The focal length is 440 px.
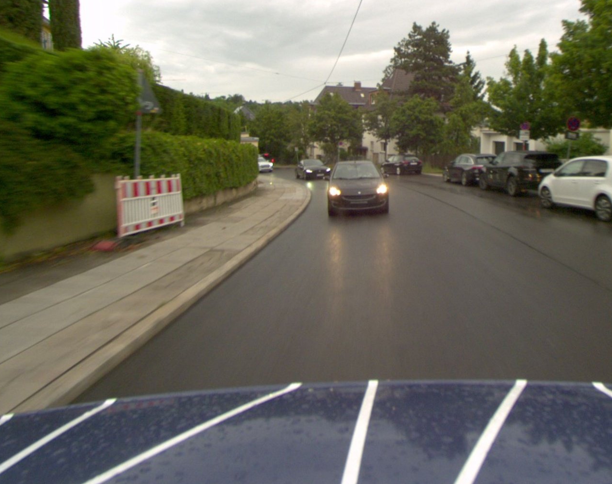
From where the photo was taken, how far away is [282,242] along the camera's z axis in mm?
9241

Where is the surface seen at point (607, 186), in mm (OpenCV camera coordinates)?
(6672, -1160, 8709)

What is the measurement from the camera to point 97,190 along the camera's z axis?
8.25m

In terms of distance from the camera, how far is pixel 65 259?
7.54 m

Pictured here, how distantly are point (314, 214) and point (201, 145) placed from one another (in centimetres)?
378

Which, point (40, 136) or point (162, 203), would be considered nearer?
point (40, 136)

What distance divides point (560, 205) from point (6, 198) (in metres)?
11.2

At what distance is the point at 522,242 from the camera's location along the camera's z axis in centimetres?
775

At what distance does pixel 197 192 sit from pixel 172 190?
2182mm

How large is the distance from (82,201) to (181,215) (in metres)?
3.63

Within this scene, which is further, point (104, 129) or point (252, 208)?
point (252, 208)

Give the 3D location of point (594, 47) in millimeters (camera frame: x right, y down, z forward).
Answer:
(8015, -5284, 10339)

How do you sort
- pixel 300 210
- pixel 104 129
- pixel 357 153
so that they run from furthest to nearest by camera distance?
1. pixel 357 153
2. pixel 300 210
3. pixel 104 129

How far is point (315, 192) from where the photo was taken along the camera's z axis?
2136cm

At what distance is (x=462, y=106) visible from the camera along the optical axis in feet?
122

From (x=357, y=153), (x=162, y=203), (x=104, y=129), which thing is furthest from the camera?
(x=357, y=153)

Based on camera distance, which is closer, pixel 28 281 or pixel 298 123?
pixel 28 281

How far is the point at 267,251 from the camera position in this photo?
8376 mm

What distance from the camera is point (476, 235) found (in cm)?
862

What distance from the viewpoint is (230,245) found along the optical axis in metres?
8.56

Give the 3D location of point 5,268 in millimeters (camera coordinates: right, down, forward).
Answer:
(-3852, 261, 6631)

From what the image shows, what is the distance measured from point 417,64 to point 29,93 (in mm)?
39676

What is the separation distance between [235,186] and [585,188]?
1054cm
